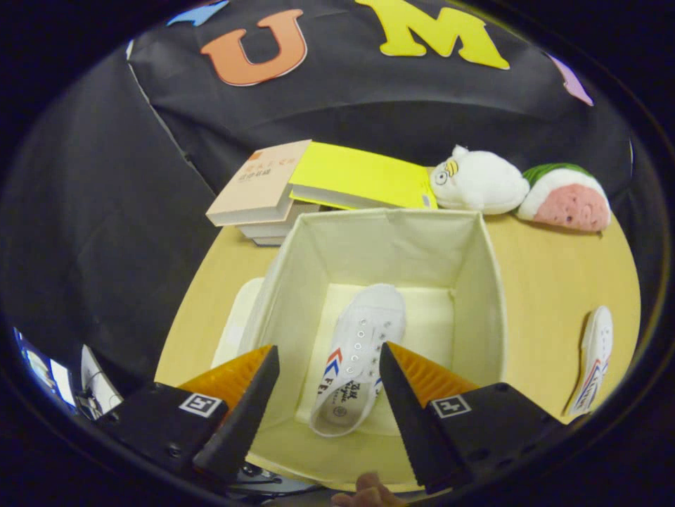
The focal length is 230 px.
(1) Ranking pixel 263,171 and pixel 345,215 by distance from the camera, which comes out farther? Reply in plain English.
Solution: Probably pixel 263,171.
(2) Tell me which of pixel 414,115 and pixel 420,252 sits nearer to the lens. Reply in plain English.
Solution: Going with pixel 420,252.
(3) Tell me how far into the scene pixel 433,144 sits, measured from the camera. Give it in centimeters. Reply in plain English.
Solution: About 51.6 centimetres.
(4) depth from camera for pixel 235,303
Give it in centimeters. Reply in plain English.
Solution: 36.8 centimetres or so.
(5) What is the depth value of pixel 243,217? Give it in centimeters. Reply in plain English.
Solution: 36.1 centimetres or so.
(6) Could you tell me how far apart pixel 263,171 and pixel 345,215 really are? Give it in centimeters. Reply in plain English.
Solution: 28.6 centimetres
